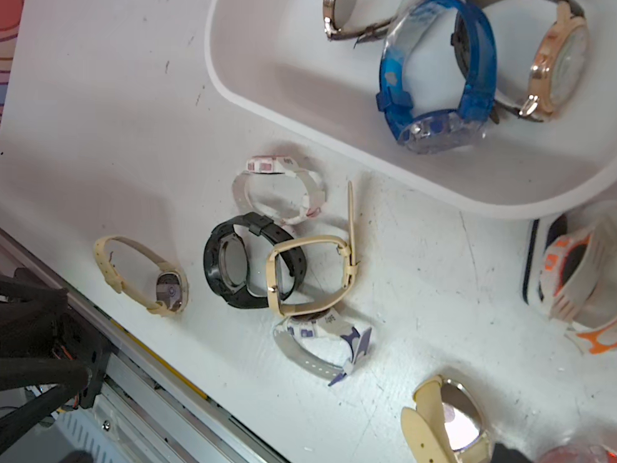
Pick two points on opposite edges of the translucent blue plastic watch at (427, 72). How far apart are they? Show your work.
Physical size ≈ 6.6 cm
Edges: (380, 66), (495, 81)
Apparent size = √((495 − 380)² + (81 − 66)²) = 116 px
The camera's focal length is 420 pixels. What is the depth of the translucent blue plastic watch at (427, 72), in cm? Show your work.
Depth = focal length × physical size / apparent size = 420 × 6.6 / 116 = 23.9 cm
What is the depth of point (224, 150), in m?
0.350
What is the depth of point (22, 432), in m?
0.249
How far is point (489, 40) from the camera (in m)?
0.217
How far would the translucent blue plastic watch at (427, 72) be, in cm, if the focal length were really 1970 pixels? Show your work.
Depth = focal length × physical size / apparent size = 1970 × 6.6 / 116 = 112.1 cm
